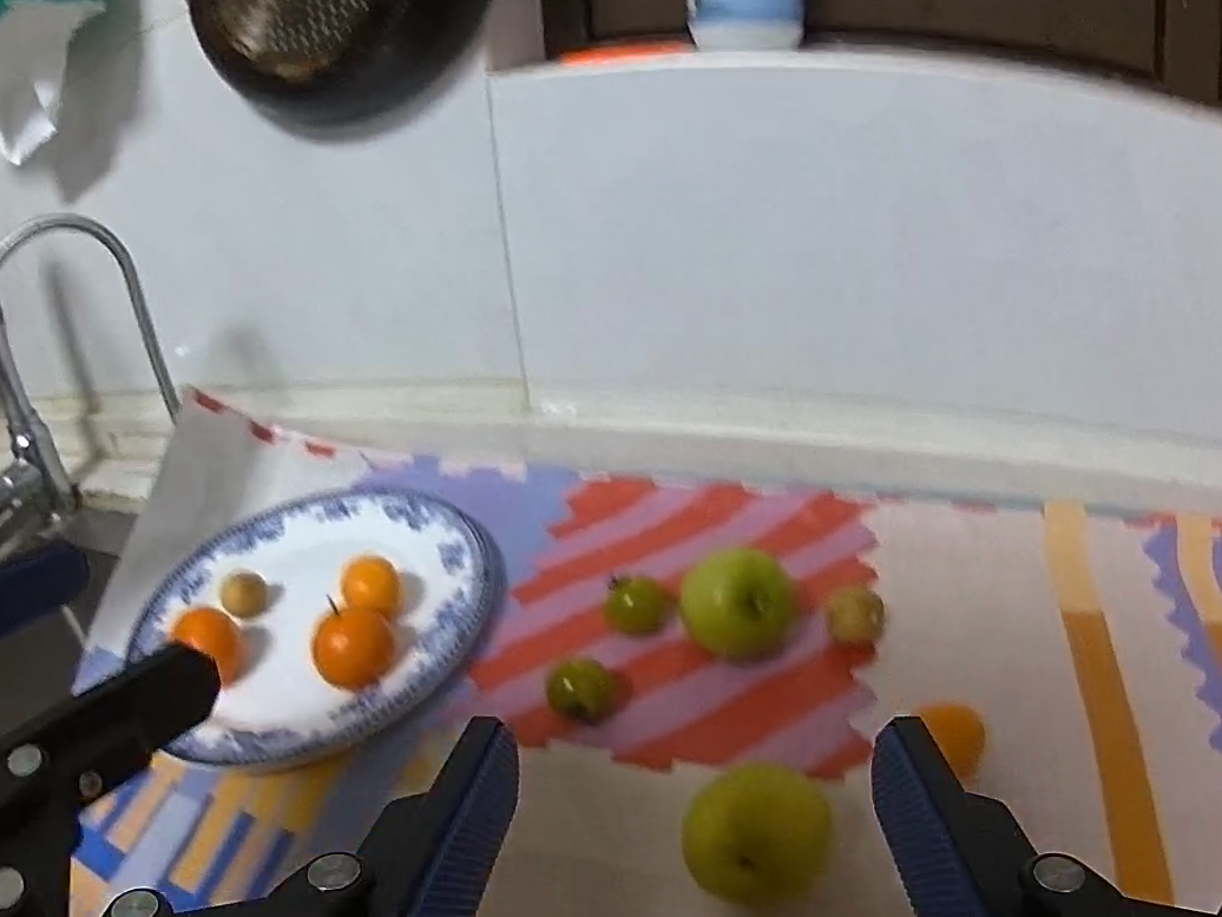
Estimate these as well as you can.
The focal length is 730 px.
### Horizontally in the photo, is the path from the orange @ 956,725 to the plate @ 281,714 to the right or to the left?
Left

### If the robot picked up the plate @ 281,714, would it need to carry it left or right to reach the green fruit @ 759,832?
Right

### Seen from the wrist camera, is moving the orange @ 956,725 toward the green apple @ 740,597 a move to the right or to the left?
Left

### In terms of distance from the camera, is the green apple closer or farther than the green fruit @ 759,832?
Farther

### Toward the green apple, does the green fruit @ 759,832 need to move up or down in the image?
Up

